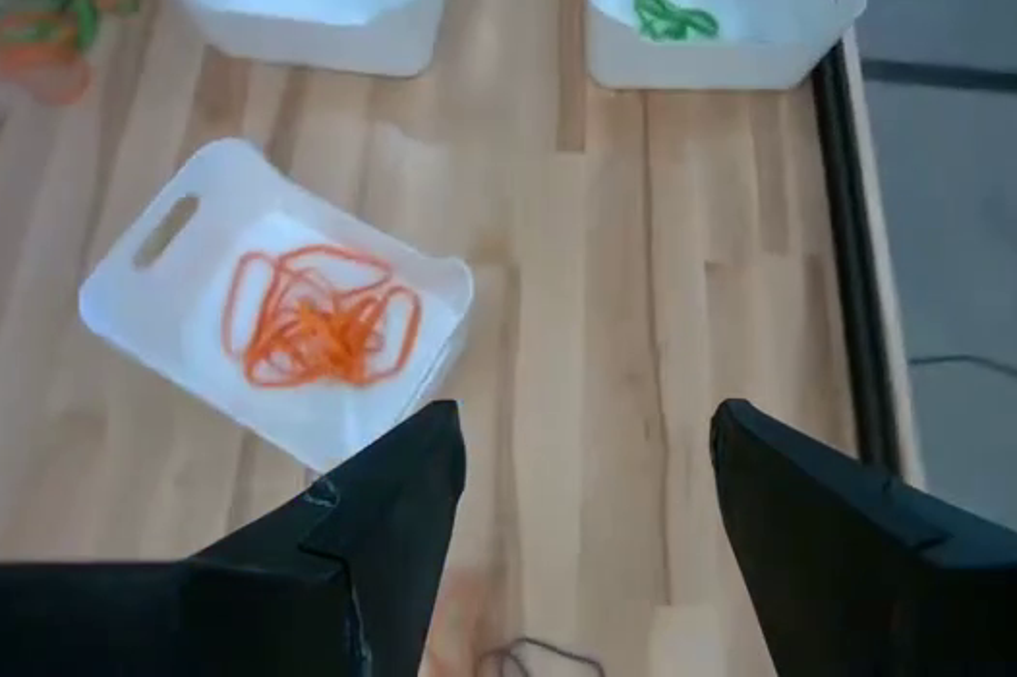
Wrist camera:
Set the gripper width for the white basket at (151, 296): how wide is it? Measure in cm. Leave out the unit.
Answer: 20.1
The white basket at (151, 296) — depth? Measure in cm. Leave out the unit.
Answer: 39.9
